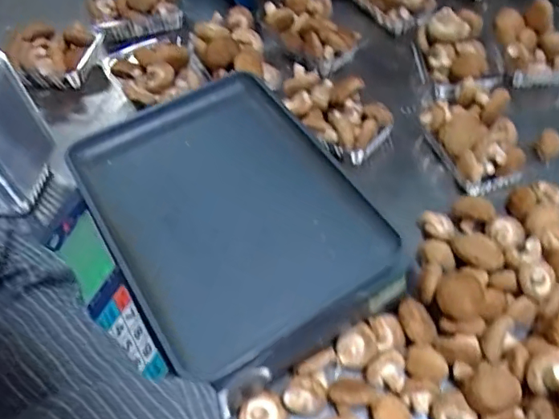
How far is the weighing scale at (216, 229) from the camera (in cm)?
60.2
